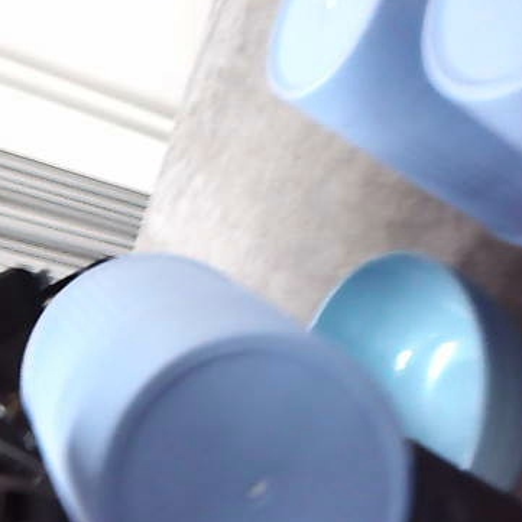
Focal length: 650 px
Horizontally, the bowl at column 451, row 360 is offset from the gripper to the right.
Only counting the approach direction, the bowl at column 451, row 360 is forward of the fingertip plane by 16.3 centimetres.
